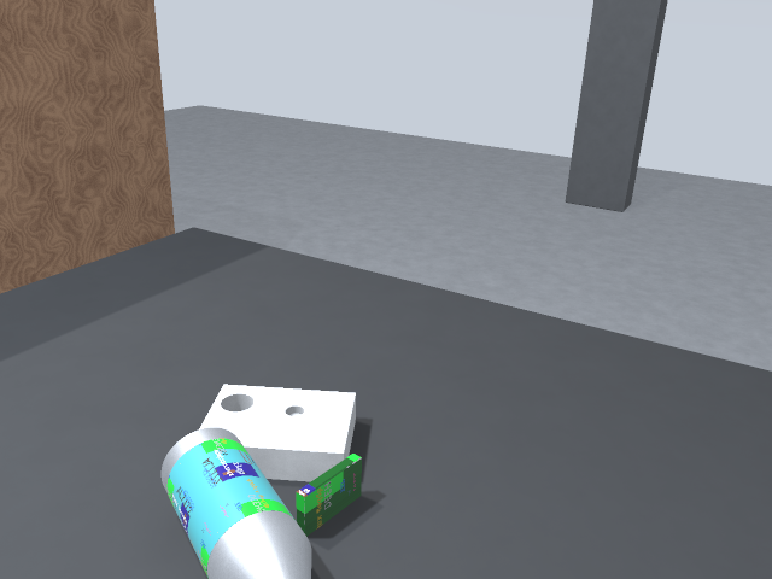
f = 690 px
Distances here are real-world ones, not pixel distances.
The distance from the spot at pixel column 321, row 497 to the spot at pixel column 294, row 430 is 7.7 centimetres.
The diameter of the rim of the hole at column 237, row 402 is 2.7 centimetres.
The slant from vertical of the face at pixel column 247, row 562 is 48°.
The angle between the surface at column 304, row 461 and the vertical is 0°.
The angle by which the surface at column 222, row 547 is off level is 47°.
